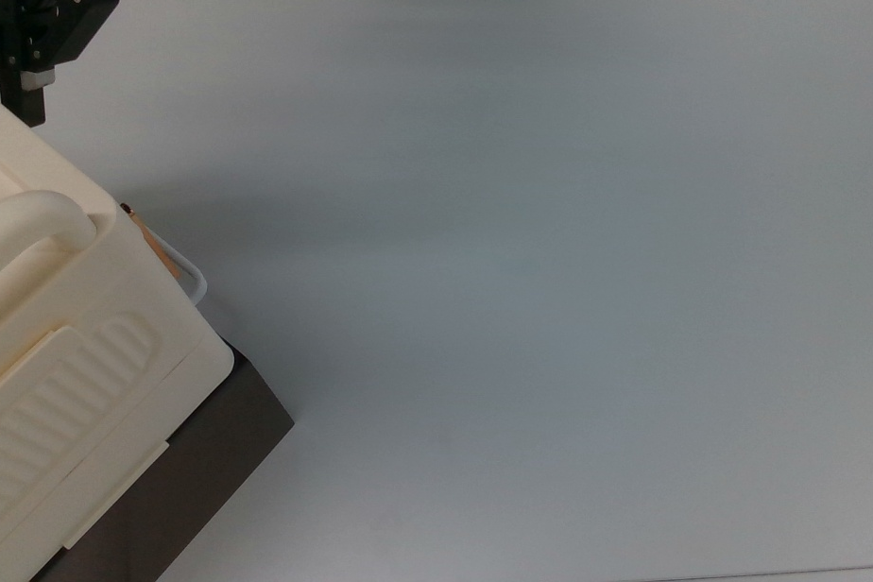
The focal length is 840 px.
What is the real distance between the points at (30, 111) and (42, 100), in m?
0.010
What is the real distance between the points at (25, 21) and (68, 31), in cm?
3.1
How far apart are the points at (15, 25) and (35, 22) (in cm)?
1.5
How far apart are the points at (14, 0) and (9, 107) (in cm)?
7.0
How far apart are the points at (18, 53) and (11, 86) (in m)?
0.023
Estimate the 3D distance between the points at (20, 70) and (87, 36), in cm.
4.5
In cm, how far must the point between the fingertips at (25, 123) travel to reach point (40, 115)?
1.5
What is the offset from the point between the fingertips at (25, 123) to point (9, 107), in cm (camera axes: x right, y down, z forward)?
-0.2, -0.8, -1.4
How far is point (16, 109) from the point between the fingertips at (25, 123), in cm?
1.7
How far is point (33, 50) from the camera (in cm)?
48.6
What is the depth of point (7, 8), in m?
0.475
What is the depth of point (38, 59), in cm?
48.6
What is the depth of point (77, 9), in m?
0.468
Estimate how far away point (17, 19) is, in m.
0.477
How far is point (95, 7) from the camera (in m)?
0.476
